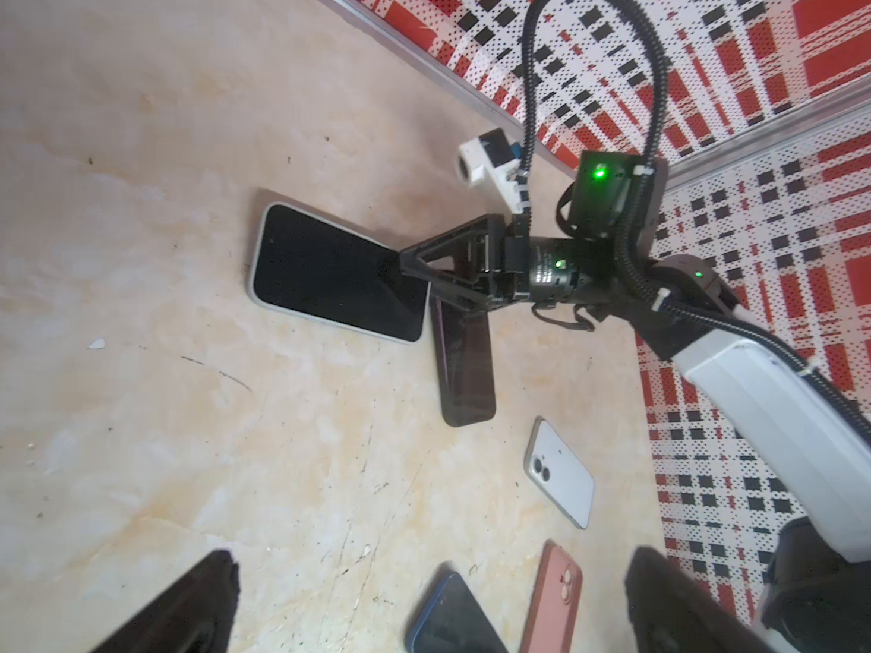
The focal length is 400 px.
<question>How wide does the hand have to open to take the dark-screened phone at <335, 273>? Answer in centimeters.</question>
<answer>7.9 cm</answer>
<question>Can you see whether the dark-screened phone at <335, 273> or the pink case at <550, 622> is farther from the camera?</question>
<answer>the pink case</answer>
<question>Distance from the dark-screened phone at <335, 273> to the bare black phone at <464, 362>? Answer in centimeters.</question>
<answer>15.7 cm</answer>
